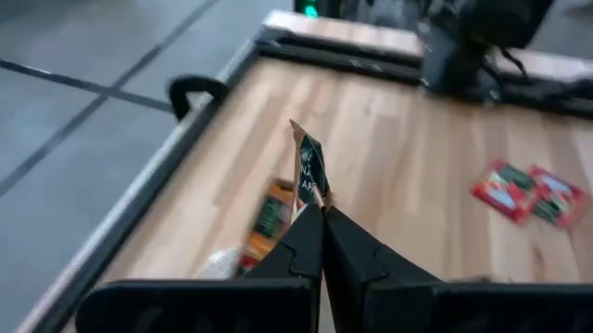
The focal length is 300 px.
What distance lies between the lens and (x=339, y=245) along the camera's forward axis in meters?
0.078

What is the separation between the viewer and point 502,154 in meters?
0.435

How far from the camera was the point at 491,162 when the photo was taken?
426mm

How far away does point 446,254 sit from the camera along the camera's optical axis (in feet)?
1.125

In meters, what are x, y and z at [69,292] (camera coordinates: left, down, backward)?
(0.235, 0.128, -0.305)

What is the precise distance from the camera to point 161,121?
1695 millimetres

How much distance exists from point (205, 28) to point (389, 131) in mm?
2336

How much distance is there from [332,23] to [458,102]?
0.322m

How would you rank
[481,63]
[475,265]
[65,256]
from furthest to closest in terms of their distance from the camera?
[65,256] > [481,63] > [475,265]

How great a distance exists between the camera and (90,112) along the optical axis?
1741mm

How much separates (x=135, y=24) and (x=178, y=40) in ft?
1.535

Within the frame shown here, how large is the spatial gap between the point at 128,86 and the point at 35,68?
716 mm

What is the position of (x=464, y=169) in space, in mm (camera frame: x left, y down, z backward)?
(-233, 1, -419)

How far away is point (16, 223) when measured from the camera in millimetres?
1299

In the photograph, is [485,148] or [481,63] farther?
[481,63]

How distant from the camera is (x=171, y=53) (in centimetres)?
213.6

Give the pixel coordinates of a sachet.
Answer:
(309, 176)

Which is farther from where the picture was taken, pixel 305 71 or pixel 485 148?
pixel 305 71
